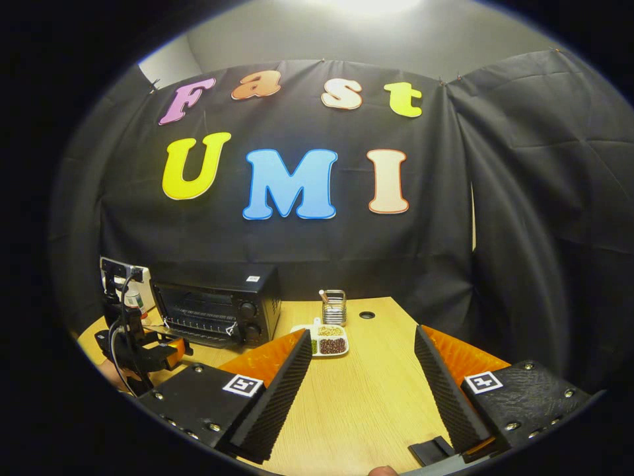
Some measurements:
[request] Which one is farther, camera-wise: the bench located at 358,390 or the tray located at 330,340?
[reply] The tray
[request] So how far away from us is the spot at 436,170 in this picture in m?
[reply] About 0.798 meters
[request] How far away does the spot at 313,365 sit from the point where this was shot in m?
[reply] About 0.414 meters
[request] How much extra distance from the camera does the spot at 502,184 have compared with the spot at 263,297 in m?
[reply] About 0.114 meters
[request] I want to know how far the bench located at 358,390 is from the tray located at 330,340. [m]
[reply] About 0.194 meters
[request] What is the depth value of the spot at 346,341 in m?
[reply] About 0.488 meters
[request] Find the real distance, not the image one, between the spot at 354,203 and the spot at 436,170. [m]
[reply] About 0.430 meters
